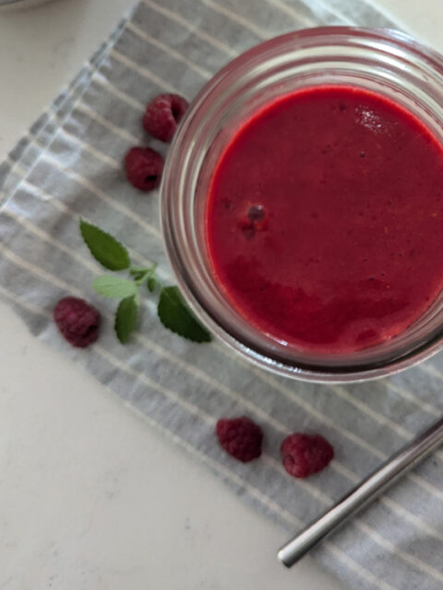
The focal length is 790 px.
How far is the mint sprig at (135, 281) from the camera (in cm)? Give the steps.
Edges: (79, 221), (210, 341)
Actual span ≈ 6.6 cm
Span in the image = sqrt((210 - 79)^2 + (341 - 221)^2) = 178 px
Distance from the camera = focal length * actual span / span in the image = 790 * 6.6 / 178 = 29.3 cm
